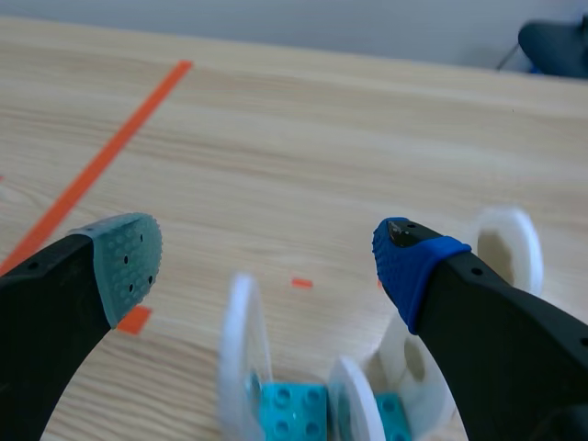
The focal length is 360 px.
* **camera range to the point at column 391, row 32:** 42.1 inches
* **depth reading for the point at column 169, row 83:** 16.8 inches
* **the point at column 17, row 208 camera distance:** 12.2 inches
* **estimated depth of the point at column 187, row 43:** 19.1 inches
